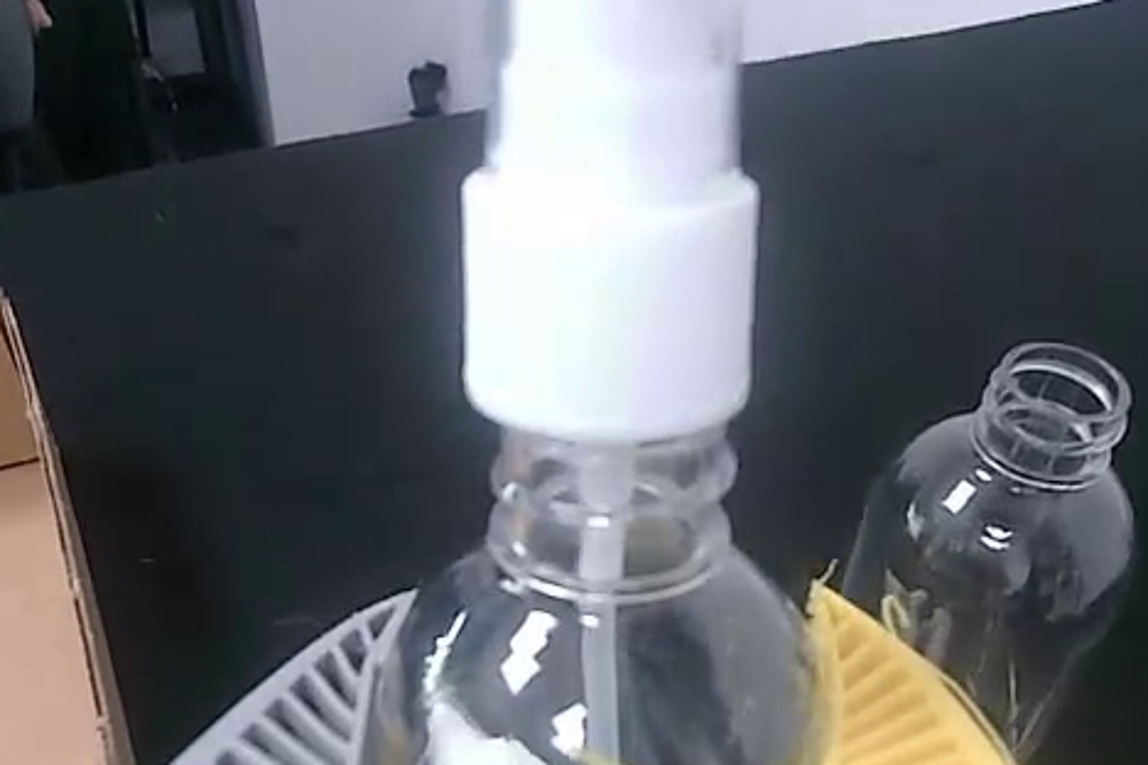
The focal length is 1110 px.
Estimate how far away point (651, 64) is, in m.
0.086
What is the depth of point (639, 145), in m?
0.088
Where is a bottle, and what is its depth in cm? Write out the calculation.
Location: (997, 540)
Edge pixels: (927, 432), (1114, 609)
Size in pixels = √((1114 - 927)² + (609 - 432)²) = 257 px
Actual size ≈ 3.9 cm
Depth = focal length × actual size / size in pixels = 1110 × 3.9 / 257 = 16.8 cm
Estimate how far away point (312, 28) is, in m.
1.608
